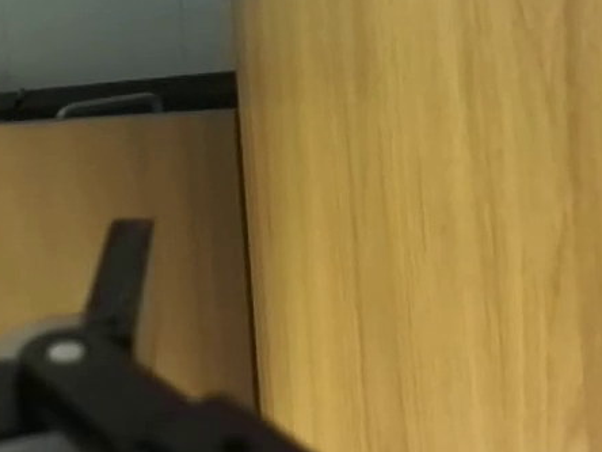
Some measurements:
<question>Straight-line distance, the spot at 30,132 to the spot at 73,219 (cm)?</question>
<answer>4.7</answer>
<question>Report the depth value at the spot at 377,422. (in cm)</question>
<answer>50.6</answer>
<question>i need the depth for the spot at 73,219
(in cm)</question>
<answer>46.3</answer>
<question>For this image, determine the depth of the spot at 88,124. (in cm)</question>
<answer>46.9</answer>
<question>Measured from the camera, is the spot at 218,329 farther than the spot at 166,12? (yes/no)</question>
<answer>no</answer>
<question>How far from the camera would you say the spot at 64,107 is (cm)?</question>
<answer>104.1</answer>
<question>What distance is there between the spot at 377,422 and the spot at 218,329 (cm)?</question>
<answer>10.1</answer>
